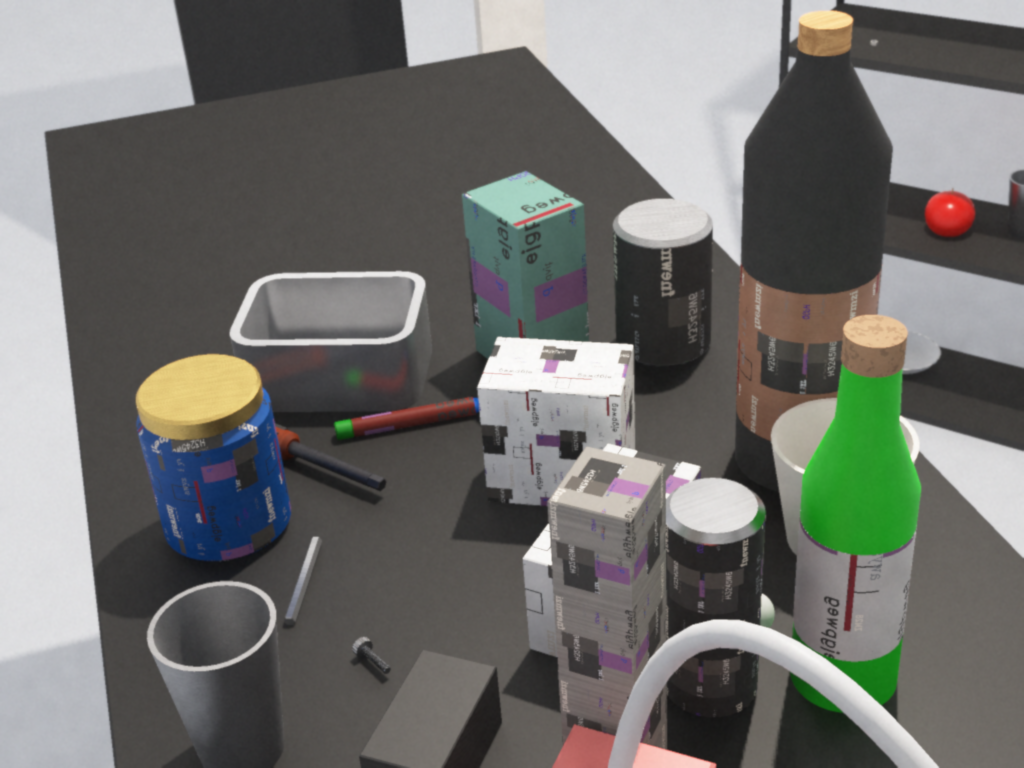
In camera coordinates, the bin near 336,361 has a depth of 1.04 m.
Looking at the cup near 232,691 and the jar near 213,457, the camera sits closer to the cup.
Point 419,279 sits 1.10 m from the camera.
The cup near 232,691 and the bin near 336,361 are 0.36 m apart.
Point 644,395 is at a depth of 1.05 m.
